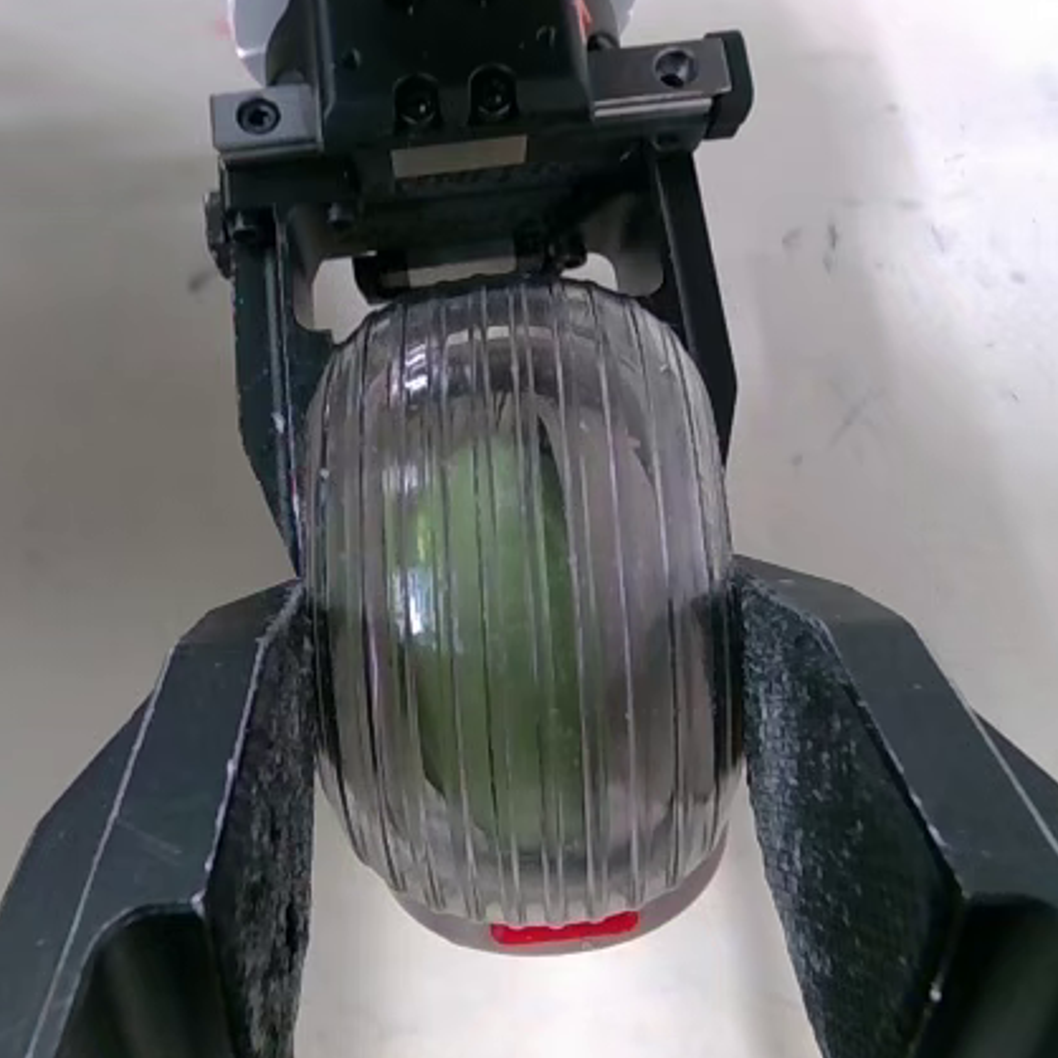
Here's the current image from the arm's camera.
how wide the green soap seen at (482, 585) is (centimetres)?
1.5 cm.

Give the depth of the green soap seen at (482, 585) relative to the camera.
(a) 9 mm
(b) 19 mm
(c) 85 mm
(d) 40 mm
c

